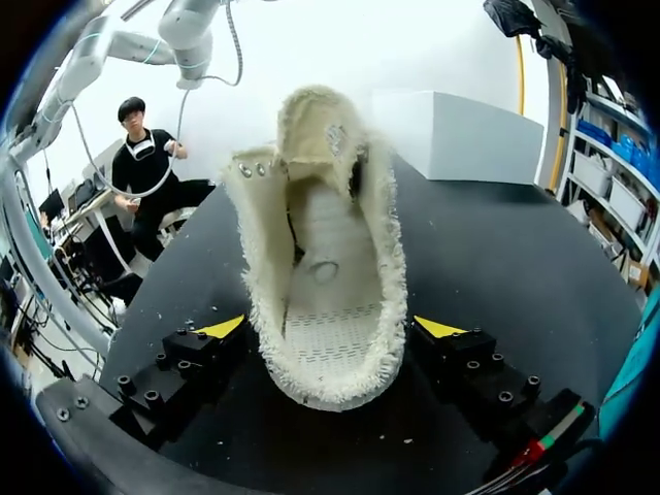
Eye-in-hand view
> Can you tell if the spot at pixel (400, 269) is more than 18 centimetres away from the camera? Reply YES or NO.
NO
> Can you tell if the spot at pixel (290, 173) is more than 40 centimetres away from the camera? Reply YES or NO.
NO
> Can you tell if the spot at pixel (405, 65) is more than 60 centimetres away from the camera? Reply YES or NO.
YES
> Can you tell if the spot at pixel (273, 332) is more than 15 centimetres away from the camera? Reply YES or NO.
NO
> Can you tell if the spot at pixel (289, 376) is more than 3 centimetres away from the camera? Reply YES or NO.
YES
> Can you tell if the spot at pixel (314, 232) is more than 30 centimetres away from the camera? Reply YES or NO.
NO
